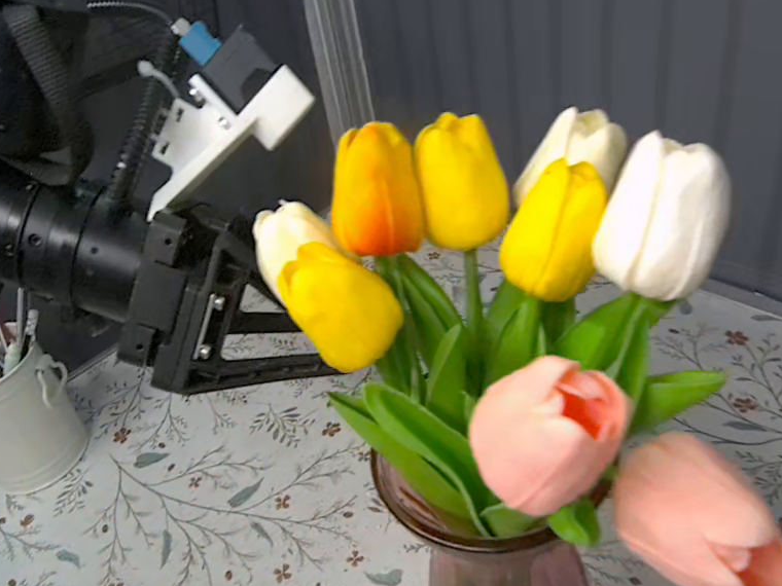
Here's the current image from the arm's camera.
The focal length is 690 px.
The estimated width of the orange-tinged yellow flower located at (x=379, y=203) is three centimetres.
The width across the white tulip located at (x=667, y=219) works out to three centimetres.
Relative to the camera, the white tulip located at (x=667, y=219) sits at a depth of twenty centimetres.
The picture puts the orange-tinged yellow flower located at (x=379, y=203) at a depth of twenty-four centimetres.
